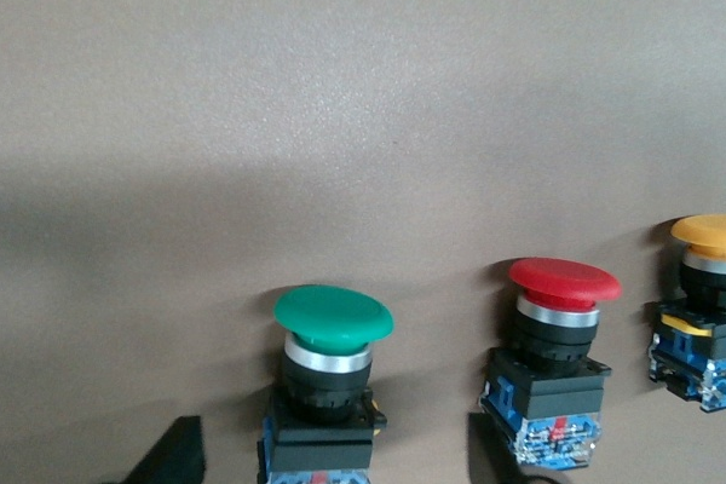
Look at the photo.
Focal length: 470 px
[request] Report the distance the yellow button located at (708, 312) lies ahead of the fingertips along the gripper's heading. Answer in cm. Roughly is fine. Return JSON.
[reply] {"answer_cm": 3}
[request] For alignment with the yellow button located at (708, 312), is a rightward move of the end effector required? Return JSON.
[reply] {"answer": true}
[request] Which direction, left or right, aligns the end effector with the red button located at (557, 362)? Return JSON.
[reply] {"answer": "right"}
